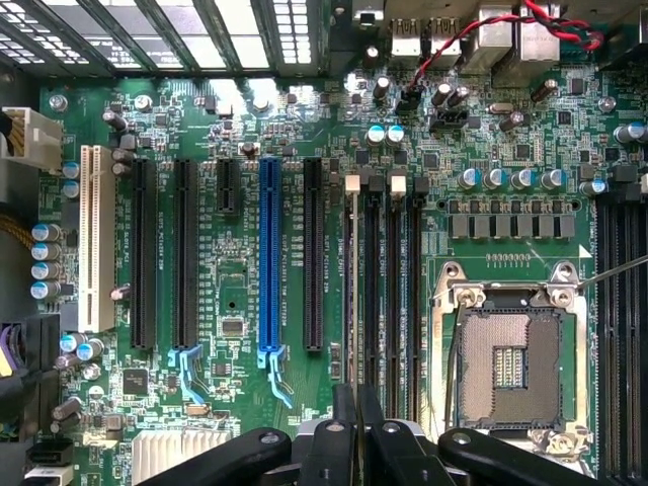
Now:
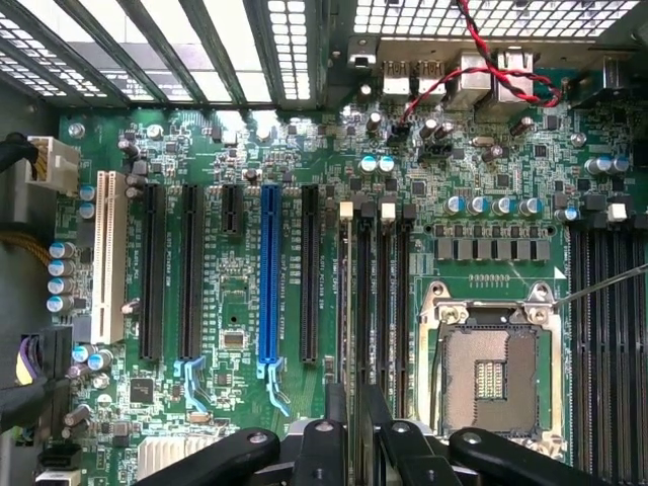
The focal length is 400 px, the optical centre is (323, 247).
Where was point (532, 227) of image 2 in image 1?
[555, 201]
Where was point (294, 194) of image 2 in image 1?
[295, 169]
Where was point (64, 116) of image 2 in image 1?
[44, 88]
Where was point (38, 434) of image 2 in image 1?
[24, 429]
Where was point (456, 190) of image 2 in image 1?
[471, 162]
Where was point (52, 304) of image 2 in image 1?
[36, 290]
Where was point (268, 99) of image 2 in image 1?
[266, 65]
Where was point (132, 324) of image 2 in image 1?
[123, 311]
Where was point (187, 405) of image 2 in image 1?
[184, 397]
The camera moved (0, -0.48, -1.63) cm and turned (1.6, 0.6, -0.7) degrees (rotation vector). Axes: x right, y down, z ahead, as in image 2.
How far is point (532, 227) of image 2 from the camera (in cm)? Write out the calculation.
Match in image 1: (555, 201)
Lens distortion: small
With the camera's turn undone = (555, 201) rotated by (-1.6, -0.6, 0.7) degrees = (549, 215)
Disparity in x = 549 - 532 = 17 px
Pixels from centre = 549 - 323 = 226 px
Depth = (focal length × move right - pixels from centre × move ahead) / disparity = (400 × 0 - 226 × (-1.63)) / 17 = (0 - (-368.38)) / 17 = 368.38 / 17 = 21.7 cm
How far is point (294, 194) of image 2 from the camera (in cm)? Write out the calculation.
Match in image 1: (295, 169)
Lens distortion: small
With the camera's turn undone = (295, 169) rotated by (-1.6, -0.6, 0.7) degrees = (292, 180)
Disparity in y = 180 - 194 = -14 px
Pixels from centre = 180 - 247 = -67 px
Depth = (focal length × move down - pixels from centre × move ahead) / disparity = (400 × (-0.48) - (-67) × (-1.63)) / (-14) = (-192 - 109.21) / (-14) = -301.21 / (-14) = 21.5 cm
